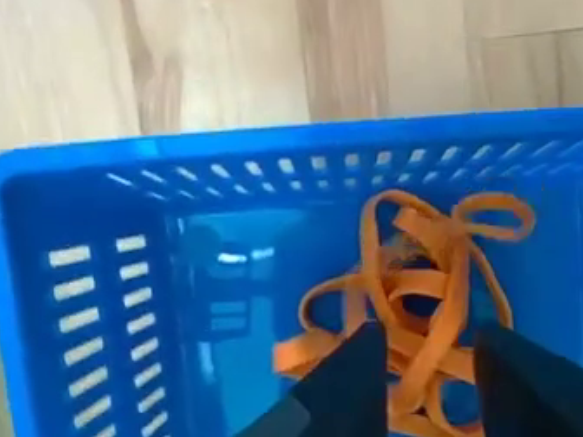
Is pixel (261, 106) nearer the camera than pixel (26, 300) is? (yes/no)
Answer:
no
Estimate the distance from the camera to pixel (559, 347). Reply in plain English.
Answer:
I'd estimate 157 millimetres.
Compute the depth of pixel (557, 323) in camera coordinates. Reply in plain English.
Answer:
Maybe 157 millimetres.
Pixel (474, 148) vs pixel (304, 228), which is nearer the lens? Reply in plain English.
Answer:
It's pixel (474, 148).
What's the distance between pixel (304, 228) and pixel (474, 148)? Reply in plain English.
Answer:
My estimate is 62 millimetres.
For this image, determine the depth of pixel (165, 300). Reply in plain English.
Answer:
I'd estimate 164 millimetres.
In three-dimensional space, how far apart are pixel (557, 323) and pixel (261, 106)? Reply in plain English.
Answer:
Somewhere around 108 millimetres.
